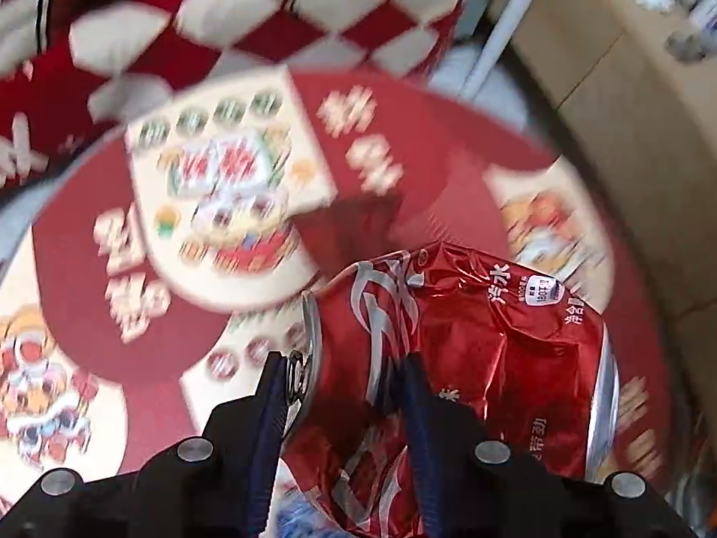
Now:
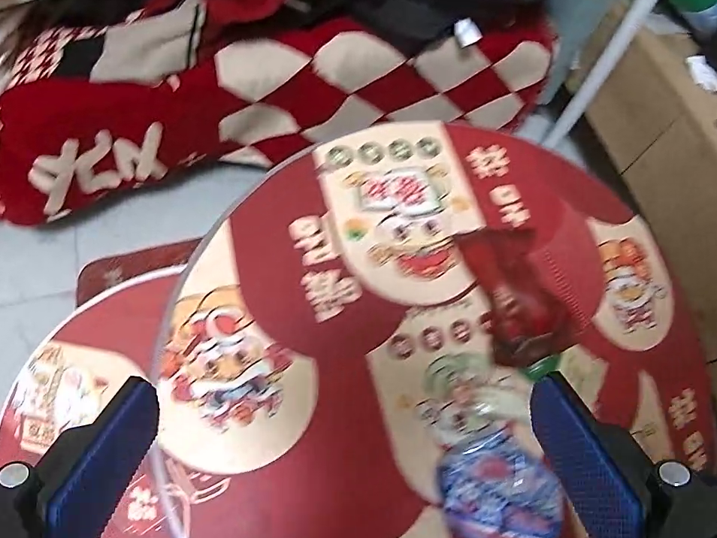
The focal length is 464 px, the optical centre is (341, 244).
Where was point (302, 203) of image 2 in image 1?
[109, 196]
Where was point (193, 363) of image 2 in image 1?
[6, 396]
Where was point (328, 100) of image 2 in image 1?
[199, 60]
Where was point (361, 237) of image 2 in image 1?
[172, 231]
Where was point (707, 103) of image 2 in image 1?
[653, 24]
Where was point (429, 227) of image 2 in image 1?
[259, 207]
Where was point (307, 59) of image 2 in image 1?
[168, 19]
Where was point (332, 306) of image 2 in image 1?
[138, 321]
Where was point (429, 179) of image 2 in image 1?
[263, 145]
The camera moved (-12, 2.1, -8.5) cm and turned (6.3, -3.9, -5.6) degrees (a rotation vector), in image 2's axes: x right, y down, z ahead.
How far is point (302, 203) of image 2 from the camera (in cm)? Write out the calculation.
Match in image 1: (109, 196)
Lens distortion: too large to triangulate
Estimated depth ≈ 42.7 cm
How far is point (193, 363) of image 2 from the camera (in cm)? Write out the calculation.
Match in image 1: (6, 396)
Lens distortion: too large to triangulate
Estimated depth ≈ 34.9 cm
